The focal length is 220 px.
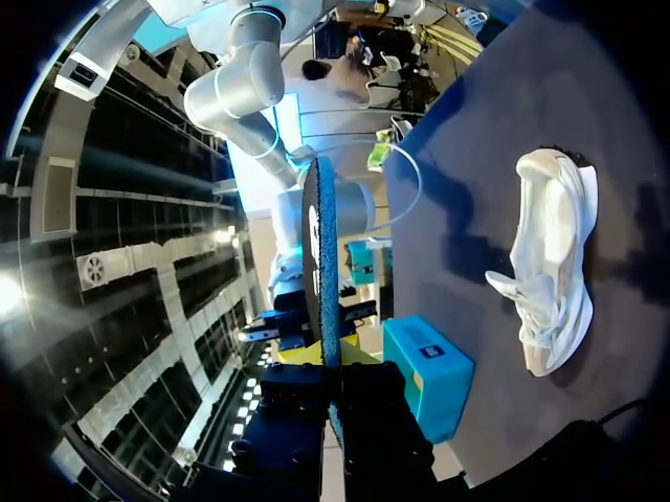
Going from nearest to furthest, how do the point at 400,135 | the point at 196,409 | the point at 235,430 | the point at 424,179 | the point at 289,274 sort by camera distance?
1. the point at 289,274
2. the point at 424,179
3. the point at 400,135
4. the point at 196,409
5. the point at 235,430

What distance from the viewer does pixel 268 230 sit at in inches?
91.66

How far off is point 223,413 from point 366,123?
6659 millimetres

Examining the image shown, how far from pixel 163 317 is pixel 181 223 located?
6.852ft

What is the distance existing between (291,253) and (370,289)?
1.609m

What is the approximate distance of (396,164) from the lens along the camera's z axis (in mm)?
822

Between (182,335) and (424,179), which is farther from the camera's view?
(182,335)

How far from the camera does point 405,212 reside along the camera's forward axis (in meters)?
0.797

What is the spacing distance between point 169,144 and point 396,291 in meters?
5.311

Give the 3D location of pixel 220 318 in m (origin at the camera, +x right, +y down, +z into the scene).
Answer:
(-2.969, 1.633, 5.132)

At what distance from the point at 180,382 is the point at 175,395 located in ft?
1.176

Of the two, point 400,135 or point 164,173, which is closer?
point 400,135

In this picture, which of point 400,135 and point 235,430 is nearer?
point 400,135

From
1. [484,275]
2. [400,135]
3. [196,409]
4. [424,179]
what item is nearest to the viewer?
[484,275]

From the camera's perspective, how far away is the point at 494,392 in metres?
0.301

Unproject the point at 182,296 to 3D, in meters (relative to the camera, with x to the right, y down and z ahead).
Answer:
(-3.261, 0.868, 3.942)

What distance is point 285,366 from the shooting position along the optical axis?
0.262ft

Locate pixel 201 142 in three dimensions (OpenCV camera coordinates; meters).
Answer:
(-3.466, -2.996, 4.510)

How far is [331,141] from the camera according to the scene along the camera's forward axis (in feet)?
6.321

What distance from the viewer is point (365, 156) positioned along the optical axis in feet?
6.574

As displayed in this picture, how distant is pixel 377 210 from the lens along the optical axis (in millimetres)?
2324

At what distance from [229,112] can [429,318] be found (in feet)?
2.511

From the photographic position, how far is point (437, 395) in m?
0.388
